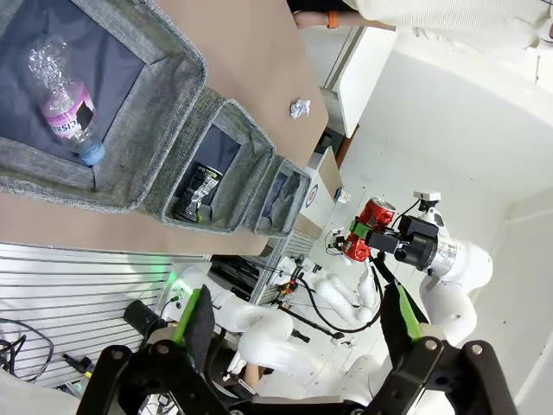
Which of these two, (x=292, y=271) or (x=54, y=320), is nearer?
(x=54, y=320)

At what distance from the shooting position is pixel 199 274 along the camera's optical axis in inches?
39.76

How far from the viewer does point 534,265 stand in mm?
2258

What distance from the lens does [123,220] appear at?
1.564 feet

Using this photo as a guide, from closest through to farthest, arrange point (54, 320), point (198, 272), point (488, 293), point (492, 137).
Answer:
point (54, 320) → point (198, 272) → point (492, 137) → point (488, 293)

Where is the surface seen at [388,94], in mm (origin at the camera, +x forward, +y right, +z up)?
(2630, 988, 1085)

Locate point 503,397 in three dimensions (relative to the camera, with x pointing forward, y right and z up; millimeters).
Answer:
(65, 67, -55)

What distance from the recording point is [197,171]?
0.563m

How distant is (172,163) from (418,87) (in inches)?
96.59

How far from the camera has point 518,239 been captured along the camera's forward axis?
2.727 meters

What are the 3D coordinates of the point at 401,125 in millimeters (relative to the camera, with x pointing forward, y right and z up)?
(3033, 1261, 909)

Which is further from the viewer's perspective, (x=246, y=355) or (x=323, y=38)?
(x=323, y=38)

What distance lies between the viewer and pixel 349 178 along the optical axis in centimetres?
367.6

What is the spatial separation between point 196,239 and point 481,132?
8.713 feet

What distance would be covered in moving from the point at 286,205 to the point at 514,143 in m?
2.339

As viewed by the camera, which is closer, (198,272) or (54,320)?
(54,320)

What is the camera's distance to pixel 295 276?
6.831ft

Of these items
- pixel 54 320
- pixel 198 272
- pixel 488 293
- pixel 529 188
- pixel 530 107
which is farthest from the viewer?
pixel 488 293

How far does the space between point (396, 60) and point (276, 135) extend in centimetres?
183.5

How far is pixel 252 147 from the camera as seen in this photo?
699mm

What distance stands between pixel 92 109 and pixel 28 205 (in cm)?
15.1

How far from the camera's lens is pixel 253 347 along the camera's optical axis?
81.4 cm

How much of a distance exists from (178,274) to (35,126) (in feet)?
2.495
